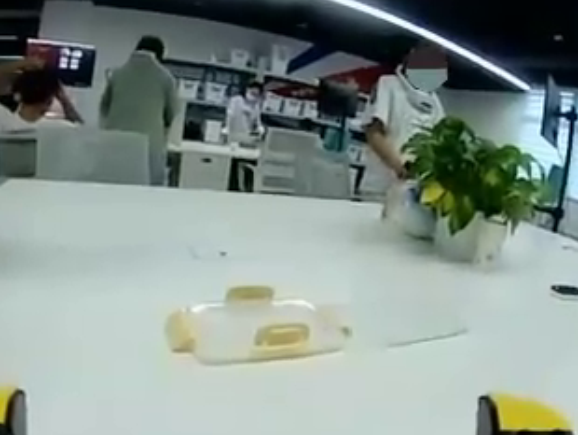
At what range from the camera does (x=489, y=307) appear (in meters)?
0.60

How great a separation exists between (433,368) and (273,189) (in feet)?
8.97

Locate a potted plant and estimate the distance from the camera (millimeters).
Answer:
(472, 193), 818 millimeters

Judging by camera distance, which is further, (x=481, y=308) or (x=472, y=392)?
(x=481, y=308)

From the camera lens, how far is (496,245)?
815 mm

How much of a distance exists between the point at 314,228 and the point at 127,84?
207.0 cm

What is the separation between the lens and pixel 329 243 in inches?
33.60

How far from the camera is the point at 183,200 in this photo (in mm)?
1055

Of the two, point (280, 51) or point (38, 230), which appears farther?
point (280, 51)

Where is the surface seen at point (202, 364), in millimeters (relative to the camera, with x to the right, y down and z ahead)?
(-80, 139, 347)

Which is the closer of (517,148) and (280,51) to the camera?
(517,148)

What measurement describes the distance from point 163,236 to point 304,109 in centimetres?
594.1

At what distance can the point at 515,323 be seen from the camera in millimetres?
540

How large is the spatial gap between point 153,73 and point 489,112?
18.411 feet

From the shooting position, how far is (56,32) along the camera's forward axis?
14.912 ft

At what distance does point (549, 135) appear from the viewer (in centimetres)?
194.0

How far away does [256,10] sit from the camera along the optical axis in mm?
5598

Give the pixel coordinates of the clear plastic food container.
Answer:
[256, 329]

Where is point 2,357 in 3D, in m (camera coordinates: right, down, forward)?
(-0.256, 0.129, 0.270)
